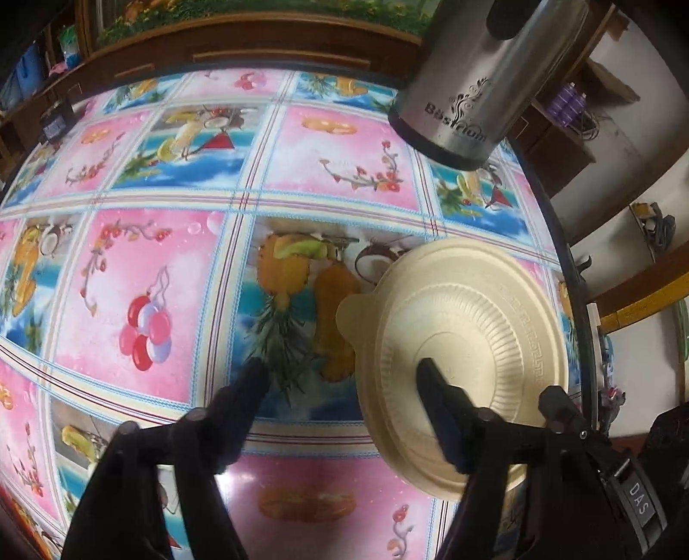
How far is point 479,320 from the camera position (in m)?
0.160

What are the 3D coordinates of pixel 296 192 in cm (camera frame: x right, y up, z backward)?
(-3.3, 7.2, -18.2)

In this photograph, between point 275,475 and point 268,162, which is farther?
point 268,162

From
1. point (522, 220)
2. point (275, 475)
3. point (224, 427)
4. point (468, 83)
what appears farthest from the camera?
point (522, 220)

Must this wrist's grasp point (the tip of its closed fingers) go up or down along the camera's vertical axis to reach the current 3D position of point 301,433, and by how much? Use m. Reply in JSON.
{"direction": "down", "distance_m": 0.041}

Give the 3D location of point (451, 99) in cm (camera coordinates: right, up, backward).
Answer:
(9.7, 17.0, -17.4)

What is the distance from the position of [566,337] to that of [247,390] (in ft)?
0.932

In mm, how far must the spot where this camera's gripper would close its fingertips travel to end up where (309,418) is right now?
37

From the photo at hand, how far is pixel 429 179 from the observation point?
220 millimetres

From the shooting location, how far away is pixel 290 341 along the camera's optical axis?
5.66 inches

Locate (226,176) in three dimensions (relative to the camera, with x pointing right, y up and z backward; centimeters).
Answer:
(-8.7, 8.8, -17.6)

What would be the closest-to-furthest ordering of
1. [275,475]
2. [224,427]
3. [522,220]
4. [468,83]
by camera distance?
[224,427], [275,475], [468,83], [522,220]

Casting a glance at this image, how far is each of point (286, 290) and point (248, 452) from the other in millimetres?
95

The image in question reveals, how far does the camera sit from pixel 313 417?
13.1cm

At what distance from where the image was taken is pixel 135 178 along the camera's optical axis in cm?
15.9

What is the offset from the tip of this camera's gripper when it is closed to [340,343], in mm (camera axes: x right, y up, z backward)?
(0, 5, -19)

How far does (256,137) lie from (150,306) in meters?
0.165

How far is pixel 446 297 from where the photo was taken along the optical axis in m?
0.153

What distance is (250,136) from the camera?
0.644ft

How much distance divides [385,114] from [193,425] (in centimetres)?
32.1

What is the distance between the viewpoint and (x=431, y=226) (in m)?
0.198

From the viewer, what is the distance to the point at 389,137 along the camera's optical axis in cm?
23.3

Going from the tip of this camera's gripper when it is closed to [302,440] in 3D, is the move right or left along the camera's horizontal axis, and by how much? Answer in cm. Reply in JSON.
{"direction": "left", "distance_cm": 2.0}

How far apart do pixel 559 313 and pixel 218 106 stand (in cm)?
41.3

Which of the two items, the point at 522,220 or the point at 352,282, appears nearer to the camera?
the point at 352,282

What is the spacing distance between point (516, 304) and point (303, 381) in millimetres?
143
